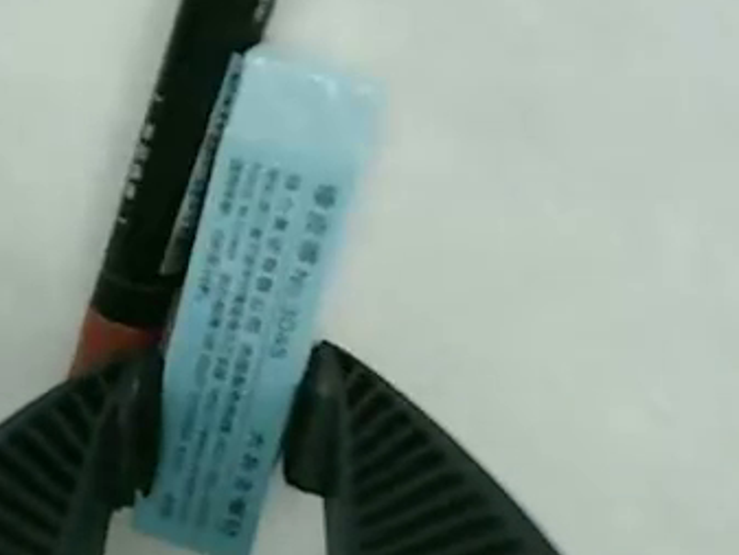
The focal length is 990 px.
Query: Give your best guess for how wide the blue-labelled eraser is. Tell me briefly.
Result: The blue-labelled eraser: about 17 millimetres.
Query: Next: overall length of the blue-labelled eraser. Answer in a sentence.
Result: I'd say 66 millimetres.
